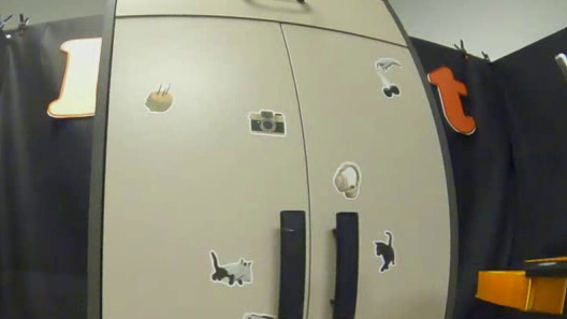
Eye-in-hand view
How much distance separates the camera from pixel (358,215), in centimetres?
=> About 39.7 cm
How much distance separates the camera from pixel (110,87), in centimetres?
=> About 38.1 cm
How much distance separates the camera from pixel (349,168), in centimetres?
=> About 45.4 cm
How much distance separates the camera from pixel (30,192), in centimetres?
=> About 65.6 cm
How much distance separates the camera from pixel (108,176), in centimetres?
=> About 34.2 cm
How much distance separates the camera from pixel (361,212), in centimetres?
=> About 44.1 cm
